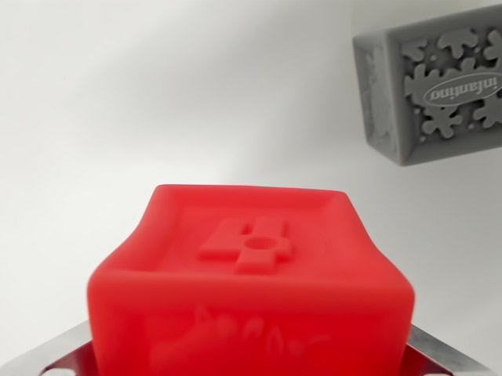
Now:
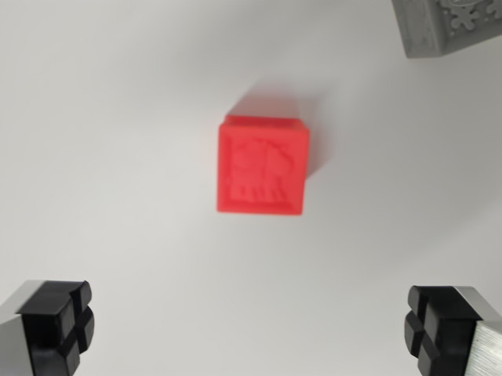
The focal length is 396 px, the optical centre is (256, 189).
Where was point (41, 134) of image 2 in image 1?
out of view
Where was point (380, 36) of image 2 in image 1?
[338, 111]
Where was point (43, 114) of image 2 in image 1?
out of view
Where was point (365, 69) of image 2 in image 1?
[315, 148]
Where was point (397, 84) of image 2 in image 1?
[352, 171]
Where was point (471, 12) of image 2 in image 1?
[451, 116]
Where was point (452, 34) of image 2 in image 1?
[422, 139]
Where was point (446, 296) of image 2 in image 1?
on the gripper
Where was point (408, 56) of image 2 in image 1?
[369, 143]
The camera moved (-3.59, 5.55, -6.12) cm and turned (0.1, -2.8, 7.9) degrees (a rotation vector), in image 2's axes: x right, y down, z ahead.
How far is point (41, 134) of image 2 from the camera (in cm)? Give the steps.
In image 1: out of view, so can't triangulate
Depth by eye: about 28.7 cm
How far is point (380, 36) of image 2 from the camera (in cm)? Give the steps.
In image 1: (338, 111)
Lens distortion: small
Without the rotation = (338, 111) rotated by (-0.1, 2.8, -7.9) degrees = (347, 99)
Parallax in y = 99 - 36 = 63 px
Pixels from centre = 99 - 189 = -90 px
Depth = (focal length * move down - pixels from centre * move ahead) / parallax = (396 * 5.55 - (-90) * (-6.12)) / 63 = (2197.8 - 550.8) / 63 = 1647 / 63 = 26.1 cm
